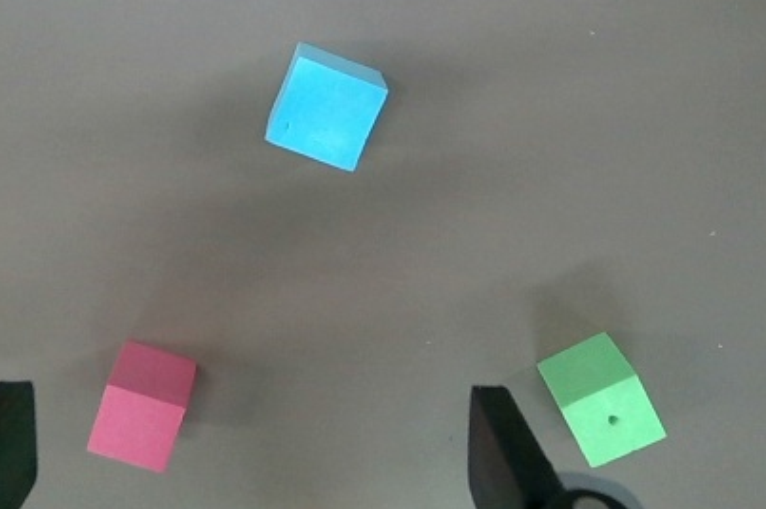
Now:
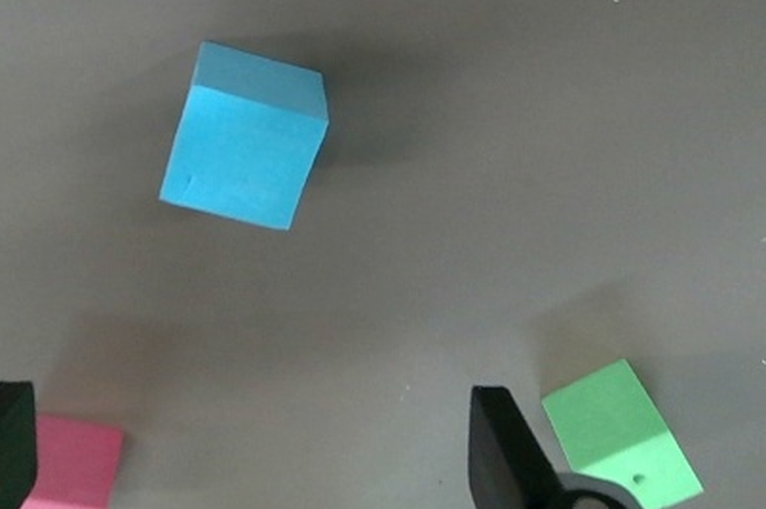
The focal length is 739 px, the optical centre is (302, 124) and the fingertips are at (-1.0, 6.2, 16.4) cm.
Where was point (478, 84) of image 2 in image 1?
[493, 87]
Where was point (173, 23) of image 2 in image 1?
[279, 29]
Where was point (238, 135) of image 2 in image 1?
[324, 96]
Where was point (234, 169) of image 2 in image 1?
[319, 121]
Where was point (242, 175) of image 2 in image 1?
[324, 126]
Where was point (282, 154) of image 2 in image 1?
[353, 112]
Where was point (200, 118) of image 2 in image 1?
[299, 81]
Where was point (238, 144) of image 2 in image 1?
[324, 102]
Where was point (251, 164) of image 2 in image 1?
[332, 118]
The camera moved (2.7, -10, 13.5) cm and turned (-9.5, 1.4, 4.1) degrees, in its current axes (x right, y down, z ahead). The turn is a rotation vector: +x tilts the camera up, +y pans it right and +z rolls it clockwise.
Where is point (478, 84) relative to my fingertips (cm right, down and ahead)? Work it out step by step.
In image 1: (493, 87)
Lens distortion: small
With the camera's turn undone = (493, 87) rotated by (9.5, -1.4, -4.1) degrees = (471, -51)
Shift in y = -51 - 84 = -135 px
Pixels from centre = -51 - 124 = -175 px
Depth = (focal length * move down - pixels from centre * move ahead) / shift = (739 * (-10) - (-175) * 13.5) / (-135) = (-7390 - (-2362.5)) / (-135) = -5027.5 / (-135) = 37.2 cm
Right of the camera = (x - centre x) * depth / focal length = (478 - 302) * 37.2 / 739 = 8.9 cm
Down from the camera = (y - centre y) * depth / focal length = (84 - 124) * 37.2 / 739 = -2.0 cm
Offset = (right, down, depth) - fingertips = (8.9, -2.0, 37.2) - (-1.0, 6.2, 16.4) = (9.9, -8.2, 20.8) cm
If I closed now, would that point be between the fingertips? no
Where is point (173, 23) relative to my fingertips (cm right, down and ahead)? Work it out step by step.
In image 1: (279, 29)
Lens distortion: small
With the camera's turn undone = (279, 29) rotated by (9.5, -1.4, -4.1) degrees = (248, -97)
Shift in y = -97 - 23 = -120 px
Pixels from centre = -97 - 124 = -221 px
Depth = (focal length * move down - pixels from centre * move ahead) / shift = (739 * (-10) - (-221) * 13.5) / (-120) = (-7390 - (-2983.5)) / (-120) = -4406.5 / (-120) = 36.7 cm
Right of the camera = (x - centre x) * depth / focal length = (173 - 302) * 36.7 / 739 = -6.4 cm
Down from the camera = (y - centre y) * depth / focal length = (23 - 124) * 36.7 / 739 = -5.0 cm
Offset = (right, down, depth) - fingertips = (-6.4, -5.0, 36.7) - (-1.0, 6.2, 16.4) = (-5.4, -11.2, 20.3) cm
If I closed now, would that point be between the fingertips? no
